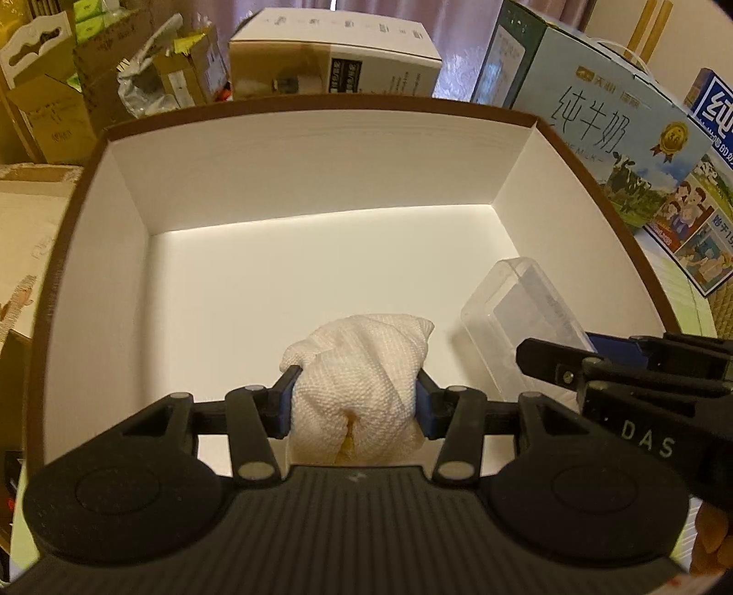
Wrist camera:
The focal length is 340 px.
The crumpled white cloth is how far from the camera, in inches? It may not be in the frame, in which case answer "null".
4.7 inches.
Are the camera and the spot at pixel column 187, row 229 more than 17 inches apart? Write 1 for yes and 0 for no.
0
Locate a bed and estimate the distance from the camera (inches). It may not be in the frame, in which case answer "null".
null
